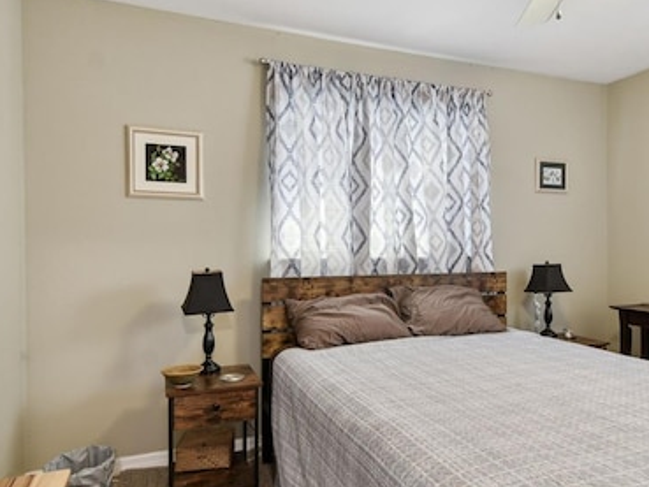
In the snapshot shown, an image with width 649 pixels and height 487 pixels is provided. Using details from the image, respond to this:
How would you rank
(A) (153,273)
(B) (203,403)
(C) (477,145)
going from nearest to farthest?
(B) (203,403), (A) (153,273), (C) (477,145)

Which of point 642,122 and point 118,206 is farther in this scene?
point 642,122

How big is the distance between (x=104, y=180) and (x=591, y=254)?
376 centimetres

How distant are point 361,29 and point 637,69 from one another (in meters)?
2.37

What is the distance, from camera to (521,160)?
12.2 ft

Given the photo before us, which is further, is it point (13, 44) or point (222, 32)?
point (222, 32)

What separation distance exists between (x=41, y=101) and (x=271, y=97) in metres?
1.23

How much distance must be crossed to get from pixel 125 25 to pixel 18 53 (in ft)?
1.85

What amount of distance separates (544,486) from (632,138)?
371 centimetres

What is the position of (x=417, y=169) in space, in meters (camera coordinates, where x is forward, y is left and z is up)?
(3.35, -0.68, 0.53)

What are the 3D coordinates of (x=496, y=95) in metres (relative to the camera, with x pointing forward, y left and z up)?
(3.65, -1.38, 1.17)

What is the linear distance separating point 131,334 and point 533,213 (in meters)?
3.06

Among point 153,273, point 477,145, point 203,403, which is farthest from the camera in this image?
point 477,145

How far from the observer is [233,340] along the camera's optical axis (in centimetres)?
299

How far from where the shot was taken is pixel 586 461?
1.18 metres

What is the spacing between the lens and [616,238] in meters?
3.91

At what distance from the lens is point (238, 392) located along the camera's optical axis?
245 centimetres

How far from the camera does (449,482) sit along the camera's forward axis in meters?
1.14

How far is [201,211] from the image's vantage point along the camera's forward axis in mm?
2962

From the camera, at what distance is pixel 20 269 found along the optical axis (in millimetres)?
2601

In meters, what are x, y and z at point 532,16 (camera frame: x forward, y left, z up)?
(2.12, -0.97, 1.05)

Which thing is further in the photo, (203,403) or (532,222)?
(532,222)

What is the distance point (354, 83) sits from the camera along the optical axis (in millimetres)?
3199
